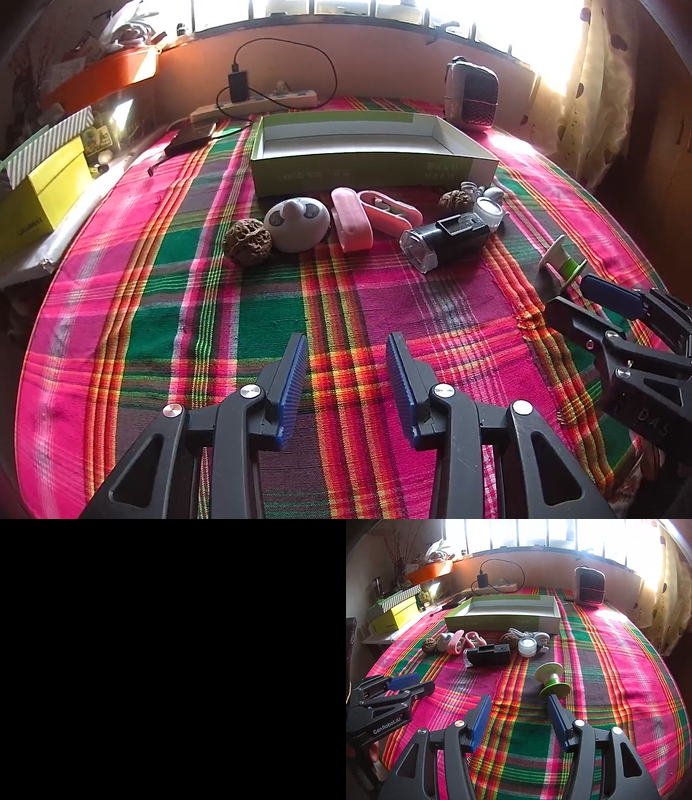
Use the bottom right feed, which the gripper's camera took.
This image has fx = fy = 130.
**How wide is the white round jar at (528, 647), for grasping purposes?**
28 millimeters.

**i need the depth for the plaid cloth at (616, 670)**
167 millimeters.

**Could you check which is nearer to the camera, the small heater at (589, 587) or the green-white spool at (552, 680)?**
The green-white spool.

